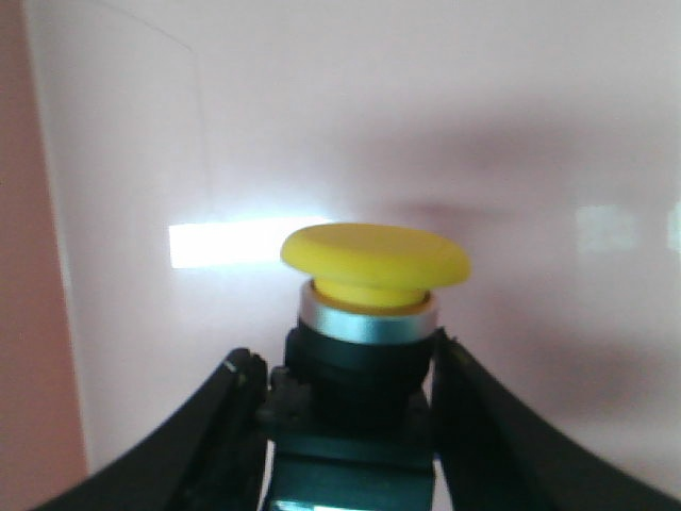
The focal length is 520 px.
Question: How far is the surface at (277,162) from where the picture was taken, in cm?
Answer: 19.5 centimetres

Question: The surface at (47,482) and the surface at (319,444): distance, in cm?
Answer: 13.1 centimetres

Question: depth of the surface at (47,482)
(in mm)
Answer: 177 millimetres

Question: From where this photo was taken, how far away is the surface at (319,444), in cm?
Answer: 9.6 centimetres

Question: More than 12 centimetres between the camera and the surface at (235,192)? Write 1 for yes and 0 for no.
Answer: 1

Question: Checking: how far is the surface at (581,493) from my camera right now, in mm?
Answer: 63 millimetres

